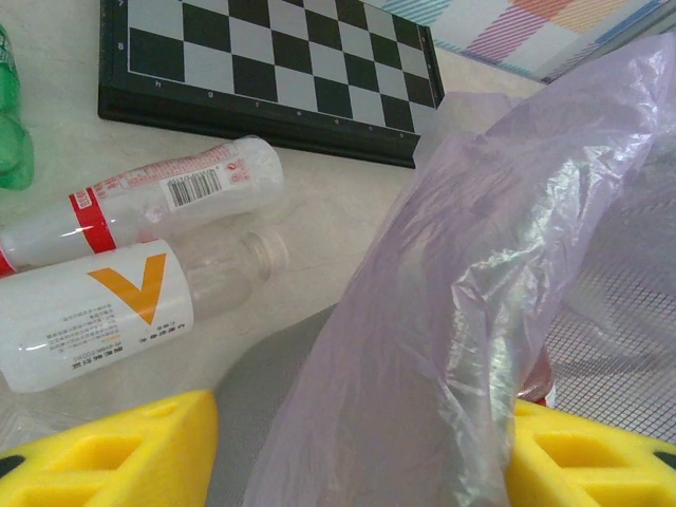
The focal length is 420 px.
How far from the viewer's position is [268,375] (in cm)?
33.1

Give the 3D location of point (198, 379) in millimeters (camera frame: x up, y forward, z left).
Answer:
(-92, 305, 99)

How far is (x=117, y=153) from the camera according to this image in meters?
0.322

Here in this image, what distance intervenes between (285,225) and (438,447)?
324mm

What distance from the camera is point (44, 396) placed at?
0.843 ft

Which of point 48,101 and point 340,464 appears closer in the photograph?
point 340,464

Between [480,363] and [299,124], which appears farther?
[299,124]

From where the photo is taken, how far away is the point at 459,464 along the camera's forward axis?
0.063 meters

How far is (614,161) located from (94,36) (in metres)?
0.393

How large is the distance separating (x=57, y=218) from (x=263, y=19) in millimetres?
257

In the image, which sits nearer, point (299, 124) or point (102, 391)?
point (102, 391)

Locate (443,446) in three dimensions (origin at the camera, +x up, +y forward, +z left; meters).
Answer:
(-0.030, 0.065, -0.018)

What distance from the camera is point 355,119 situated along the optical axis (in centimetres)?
40.5

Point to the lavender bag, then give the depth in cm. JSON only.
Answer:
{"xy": [475, 264], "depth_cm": 7.6}

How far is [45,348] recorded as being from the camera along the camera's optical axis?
0.212 m

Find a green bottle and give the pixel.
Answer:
(13, 137)

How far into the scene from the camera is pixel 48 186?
29.1 centimetres

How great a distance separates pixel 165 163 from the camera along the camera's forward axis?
0.940 feet

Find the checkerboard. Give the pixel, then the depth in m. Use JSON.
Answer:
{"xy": [275, 63], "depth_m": 0.374}

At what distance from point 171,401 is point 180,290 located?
0.181 meters
